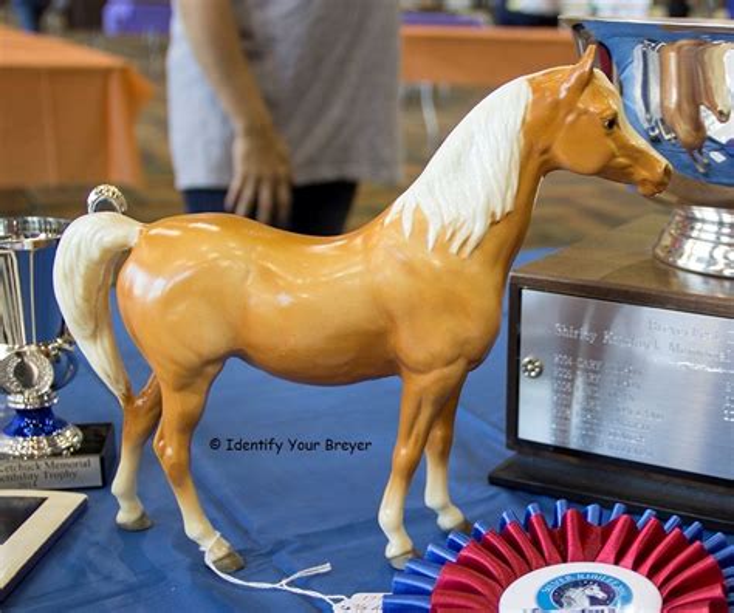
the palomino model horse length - 26.2 centimetres
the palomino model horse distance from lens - 71.7 centimetres
